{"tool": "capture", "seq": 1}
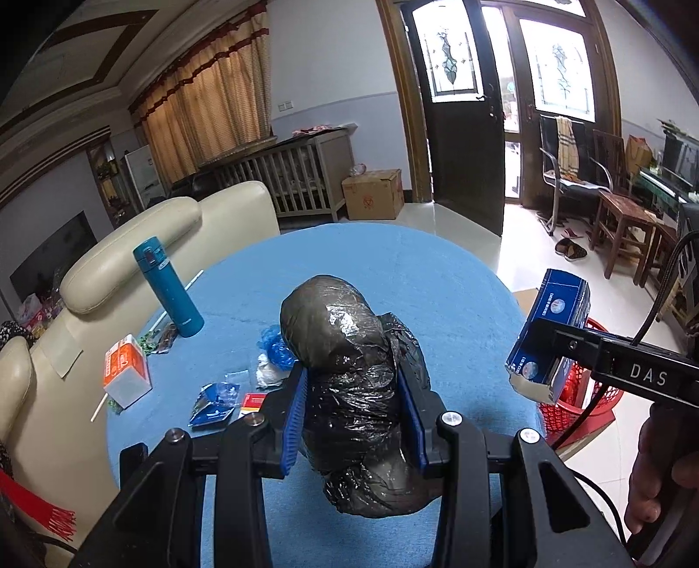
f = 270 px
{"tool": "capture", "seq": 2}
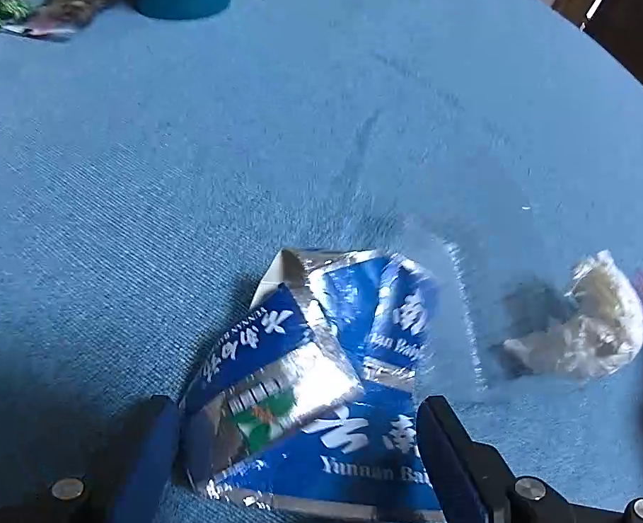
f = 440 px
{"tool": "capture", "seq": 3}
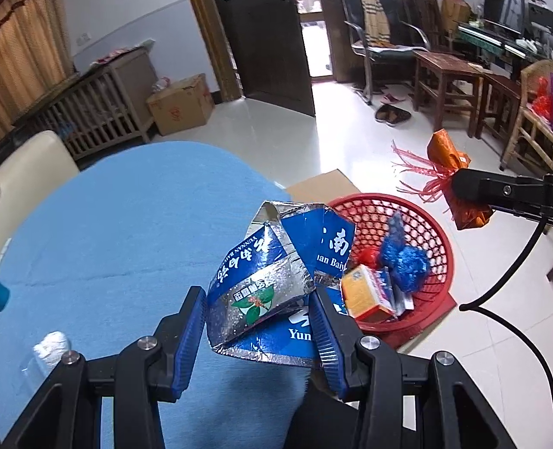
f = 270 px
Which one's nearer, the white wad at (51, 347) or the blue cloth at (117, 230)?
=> white wad
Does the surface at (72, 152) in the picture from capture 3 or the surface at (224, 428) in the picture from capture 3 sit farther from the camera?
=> surface at (72, 152) in the picture from capture 3
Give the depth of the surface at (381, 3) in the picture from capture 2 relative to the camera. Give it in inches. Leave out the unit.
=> 11.7
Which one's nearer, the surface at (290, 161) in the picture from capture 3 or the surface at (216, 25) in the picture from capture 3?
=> surface at (290, 161) in the picture from capture 3
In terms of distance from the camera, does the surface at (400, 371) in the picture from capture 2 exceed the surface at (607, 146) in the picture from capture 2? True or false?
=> False
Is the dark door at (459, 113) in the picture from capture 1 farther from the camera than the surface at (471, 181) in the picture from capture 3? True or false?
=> True
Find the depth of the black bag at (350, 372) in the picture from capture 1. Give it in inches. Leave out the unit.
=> 4.0
